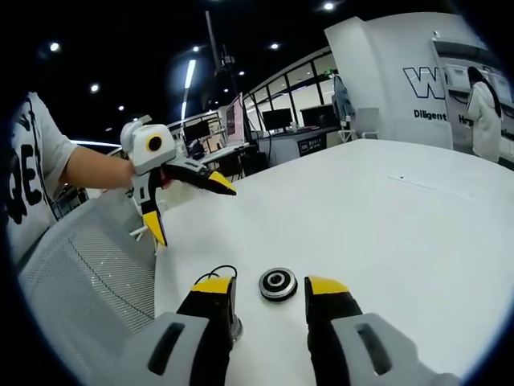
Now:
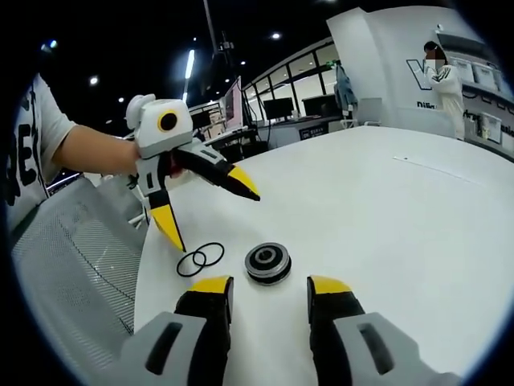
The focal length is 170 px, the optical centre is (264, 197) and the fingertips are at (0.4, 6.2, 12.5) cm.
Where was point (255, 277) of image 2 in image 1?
[266, 296]
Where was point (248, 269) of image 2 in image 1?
[260, 290]
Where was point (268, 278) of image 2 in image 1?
[278, 298]
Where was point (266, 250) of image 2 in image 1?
[276, 275]
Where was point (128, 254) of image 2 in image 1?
[128, 263]
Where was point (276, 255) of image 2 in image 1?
[285, 279]
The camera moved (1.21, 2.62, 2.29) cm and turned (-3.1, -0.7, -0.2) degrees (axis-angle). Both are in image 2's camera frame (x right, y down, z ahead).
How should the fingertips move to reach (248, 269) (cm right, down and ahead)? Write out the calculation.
In image 1: (260, 290)
Lens distortion: noticeable, but triangulation still works here
With the camera's turn undone = (260, 290) rotated by (3.1, 0.7, 0.2) degrees = (262, 278)
Parallax in x = 262 − 248 = 14 px
Pixels from centre = 262 − 264 = -2 px
Depth = (focal length × move right − pixels from centre × move ahead) / parallax = (170 × 1.21 − (-2) × 2.29) / 14 = (205.7 − (-4.58)) / 14 = 210.28 / 14 = 15.0 cm
Right of the camera ≈ -1.5 cm
Down from the camera ≈ 6.9 cm
From the fingertips = (right, down, depth) − fingertips = (-1.5, 6.9, 15.0) − (0.4, 6.2, 12.5) = (-1.9, 0.7, 2.5) cm
Between the fingers? no
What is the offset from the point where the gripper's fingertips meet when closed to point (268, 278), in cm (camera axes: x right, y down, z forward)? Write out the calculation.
In image 1: (278, 298)
Lens distortion: too large to triangulate
Depth ≈ 13.5 cm
Right of the camera ≈ 0.3 cm
Down from the camera ≈ 7.0 cm
From the fingertips = (right, down, depth) − fingertips = (0.3, 7.0, 13.5) − (0.4, 6.2, 12.5) = (-0.1, 0.8, 1.0) cm
Between the fingers? maybe
